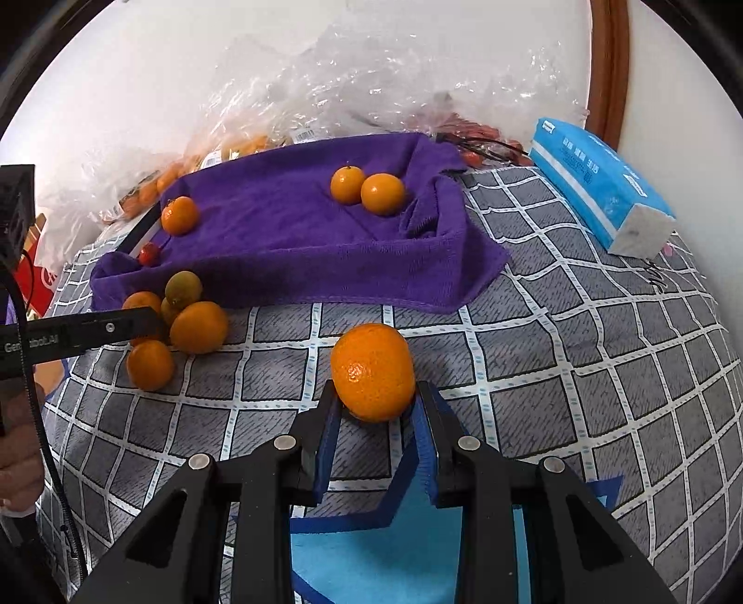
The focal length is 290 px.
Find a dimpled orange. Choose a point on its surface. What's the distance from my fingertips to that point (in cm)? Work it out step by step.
Where the fingertips would meet: at (379, 395), depth ≈ 12.9 cm
Dimpled orange: at (373, 372), depth ≈ 9.7 cm
Ahead = object depth - fingertip depth = 9.7 - 12.9 = -3.2 cm
Right of the fingertips ≈ -0.2 cm
Down from the fingertips ≈ -1.7 cm
Distance = sqrt(ahead^2 + right^2 + down^2) = sqrt((-3.2)^2 + (-0.2)^2 + (-1.7)^2) = 3.6 cm
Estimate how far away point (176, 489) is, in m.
0.049
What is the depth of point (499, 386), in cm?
12.1
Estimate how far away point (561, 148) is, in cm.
19.1
